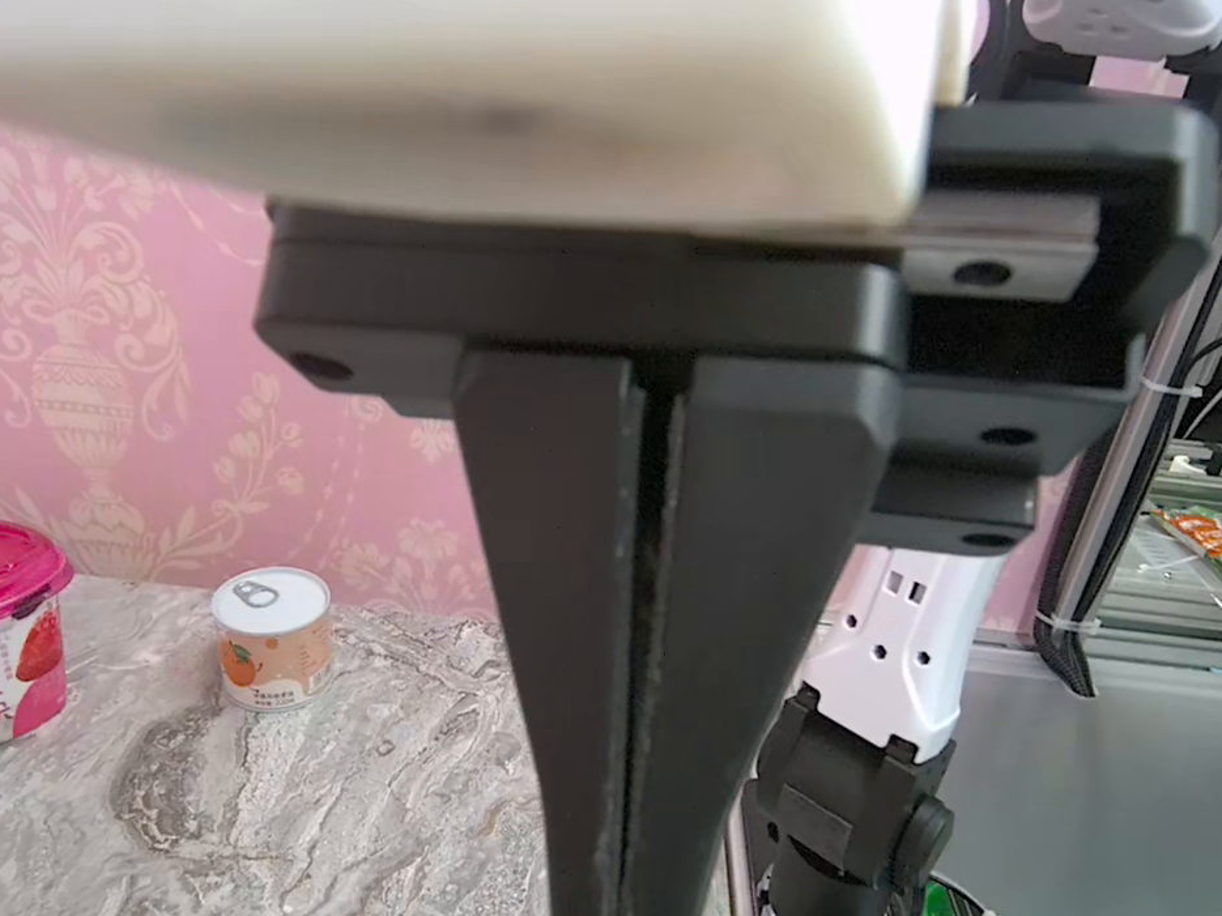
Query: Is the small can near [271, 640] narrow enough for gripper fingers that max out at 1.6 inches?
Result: No
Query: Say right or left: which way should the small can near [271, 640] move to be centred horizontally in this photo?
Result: Right
